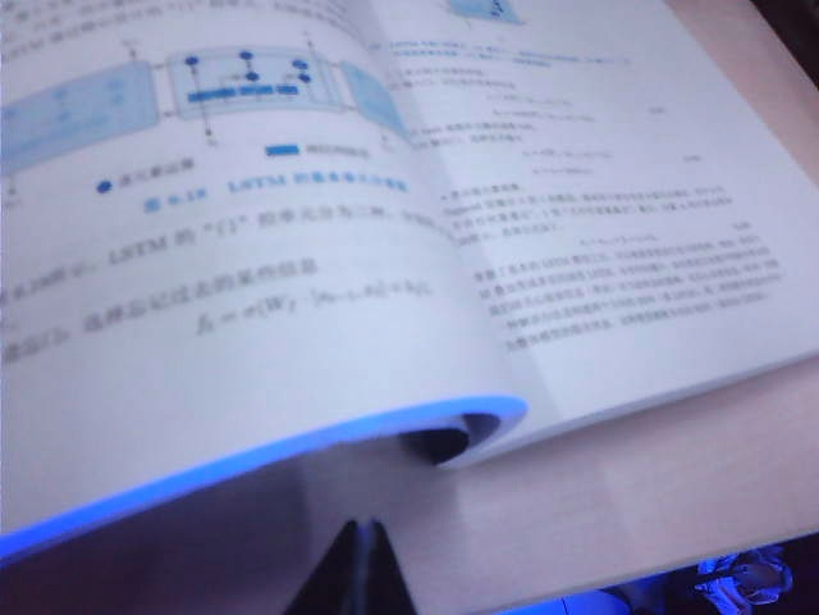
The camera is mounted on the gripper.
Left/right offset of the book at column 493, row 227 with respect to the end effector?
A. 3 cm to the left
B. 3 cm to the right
B. 3 cm to the right
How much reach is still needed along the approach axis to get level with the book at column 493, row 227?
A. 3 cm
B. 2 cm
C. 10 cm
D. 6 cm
C. 10 cm
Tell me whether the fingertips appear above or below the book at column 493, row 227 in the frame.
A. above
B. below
B. below
